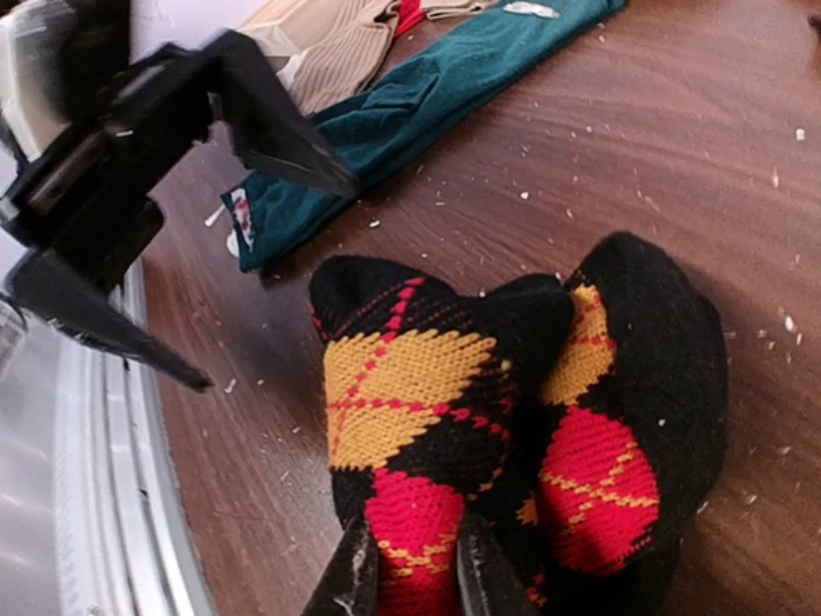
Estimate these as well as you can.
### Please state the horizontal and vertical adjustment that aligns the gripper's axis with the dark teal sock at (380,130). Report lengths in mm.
left 18 mm, up 67 mm

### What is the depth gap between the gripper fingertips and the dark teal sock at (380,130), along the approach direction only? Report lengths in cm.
17.9 cm

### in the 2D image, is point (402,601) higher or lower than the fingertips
lower

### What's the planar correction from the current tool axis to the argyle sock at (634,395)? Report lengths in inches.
right 1.7 in, up 1.2 in

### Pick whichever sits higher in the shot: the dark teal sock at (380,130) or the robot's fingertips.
the dark teal sock at (380,130)

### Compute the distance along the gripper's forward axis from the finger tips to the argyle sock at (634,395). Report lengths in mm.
8 mm

